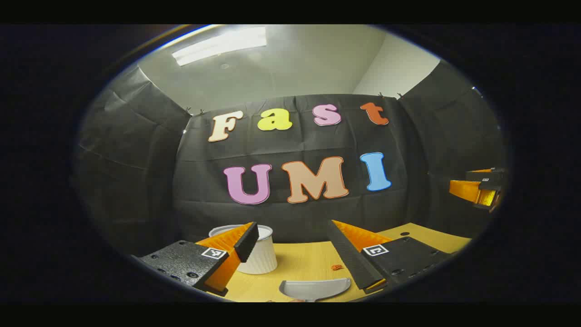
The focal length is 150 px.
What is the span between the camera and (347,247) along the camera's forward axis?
0.087 meters

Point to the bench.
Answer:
[299,261]

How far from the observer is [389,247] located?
58 millimetres

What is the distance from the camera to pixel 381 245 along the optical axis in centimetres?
6.3

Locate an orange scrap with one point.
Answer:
(337,267)

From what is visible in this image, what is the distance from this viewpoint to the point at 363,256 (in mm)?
60

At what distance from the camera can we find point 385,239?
0.078 meters

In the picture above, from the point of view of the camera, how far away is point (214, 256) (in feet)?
0.192

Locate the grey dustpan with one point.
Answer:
(314,289)

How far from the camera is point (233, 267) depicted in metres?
0.069

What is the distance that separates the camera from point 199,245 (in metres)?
0.066
